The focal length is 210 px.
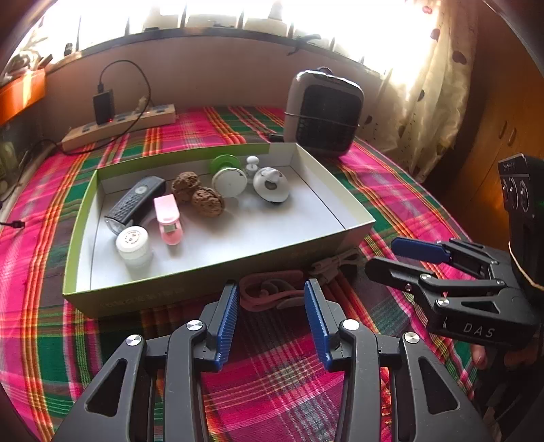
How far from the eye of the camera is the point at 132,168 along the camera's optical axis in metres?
0.172

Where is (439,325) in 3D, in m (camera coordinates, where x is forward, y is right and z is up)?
(0.073, 0.086, -0.049)

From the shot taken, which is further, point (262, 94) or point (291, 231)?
point (262, 94)

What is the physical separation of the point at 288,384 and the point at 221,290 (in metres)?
0.076

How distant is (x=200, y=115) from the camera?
1.257 feet

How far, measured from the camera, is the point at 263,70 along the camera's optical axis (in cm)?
42.0

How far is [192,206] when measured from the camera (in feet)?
0.608

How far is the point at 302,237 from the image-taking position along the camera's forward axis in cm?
18.4

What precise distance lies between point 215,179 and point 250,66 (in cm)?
42.4

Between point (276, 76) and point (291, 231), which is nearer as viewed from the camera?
point (291, 231)

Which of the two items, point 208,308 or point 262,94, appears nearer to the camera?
point 208,308

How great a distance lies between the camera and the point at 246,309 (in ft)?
0.397

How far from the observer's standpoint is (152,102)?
0.365m

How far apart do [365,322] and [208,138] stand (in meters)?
0.321

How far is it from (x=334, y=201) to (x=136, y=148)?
0.954 feet

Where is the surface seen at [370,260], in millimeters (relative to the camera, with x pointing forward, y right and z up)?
(135, 70, -21)

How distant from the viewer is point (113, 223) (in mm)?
132

